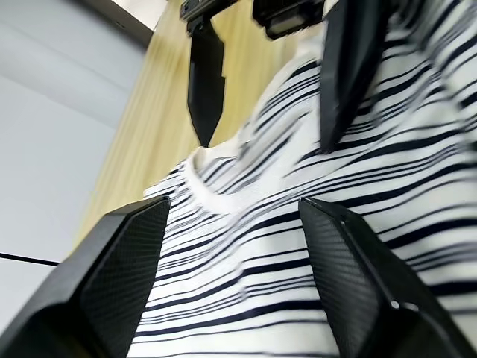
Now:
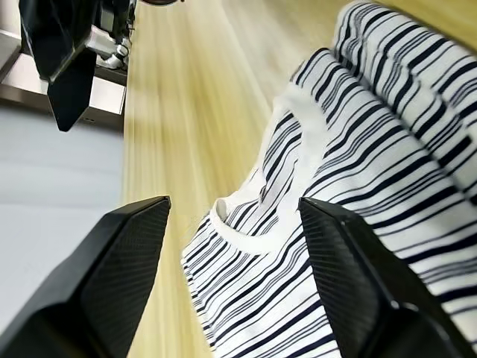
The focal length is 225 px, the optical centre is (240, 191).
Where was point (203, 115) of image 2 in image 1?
hidden
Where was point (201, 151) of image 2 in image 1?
hidden
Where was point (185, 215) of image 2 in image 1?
[165, 155]
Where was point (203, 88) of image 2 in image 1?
[231, 27]
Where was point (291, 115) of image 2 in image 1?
moved
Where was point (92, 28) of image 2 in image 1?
out of view
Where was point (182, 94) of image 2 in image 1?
hidden
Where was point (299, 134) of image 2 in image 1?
moved
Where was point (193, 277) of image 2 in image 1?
hidden
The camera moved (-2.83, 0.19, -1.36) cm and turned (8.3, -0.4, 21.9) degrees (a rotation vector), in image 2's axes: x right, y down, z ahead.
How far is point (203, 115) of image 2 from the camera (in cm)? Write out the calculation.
Match in image 1: hidden, so can't triangulate
Depth by eye ≈ 35.8 cm
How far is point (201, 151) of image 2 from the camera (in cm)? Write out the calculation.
Match in image 1: hidden, so can't triangulate
Depth by eye ≈ 34.8 cm
